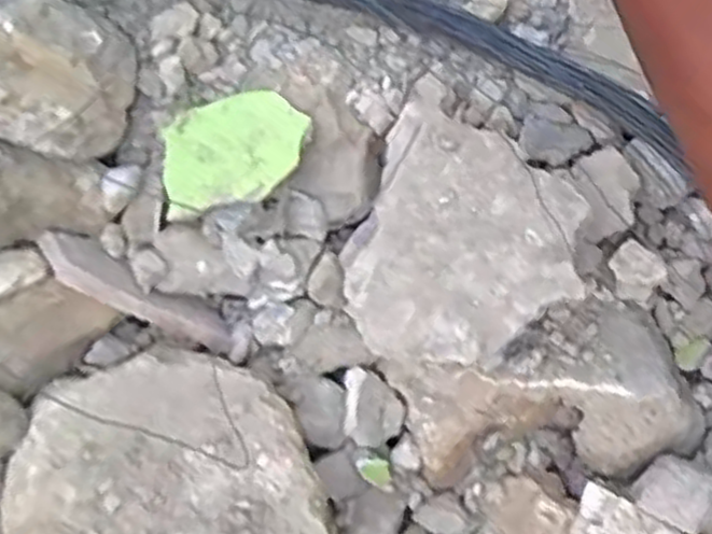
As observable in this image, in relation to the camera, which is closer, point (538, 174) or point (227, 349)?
point (538, 174)

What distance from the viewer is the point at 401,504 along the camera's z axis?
42.3 cm

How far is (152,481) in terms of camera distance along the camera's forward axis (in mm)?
378

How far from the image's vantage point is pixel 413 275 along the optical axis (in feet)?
1.240

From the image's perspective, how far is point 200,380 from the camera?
40.7 centimetres

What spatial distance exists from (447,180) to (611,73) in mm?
154

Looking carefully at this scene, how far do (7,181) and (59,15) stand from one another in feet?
0.270

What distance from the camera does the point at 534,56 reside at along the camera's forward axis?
44.9cm

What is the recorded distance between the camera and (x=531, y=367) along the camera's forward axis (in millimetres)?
396

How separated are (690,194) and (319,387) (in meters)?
0.232

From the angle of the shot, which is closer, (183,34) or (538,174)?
(538,174)

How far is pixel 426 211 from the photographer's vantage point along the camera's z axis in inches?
15.68

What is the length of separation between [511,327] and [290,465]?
114 mm

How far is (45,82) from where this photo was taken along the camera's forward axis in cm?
40.7

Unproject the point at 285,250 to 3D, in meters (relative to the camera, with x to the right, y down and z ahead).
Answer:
(-0.033, -0.010, 0.436)

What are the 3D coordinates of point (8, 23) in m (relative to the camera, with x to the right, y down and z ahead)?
(-0.154, -0.113, 0.393)

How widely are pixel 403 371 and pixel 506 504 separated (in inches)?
3.37

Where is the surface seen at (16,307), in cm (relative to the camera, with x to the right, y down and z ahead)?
(-15.5, 1.5, 43.0)

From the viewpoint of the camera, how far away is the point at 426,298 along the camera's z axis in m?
0.372

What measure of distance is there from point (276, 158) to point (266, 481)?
0.156m
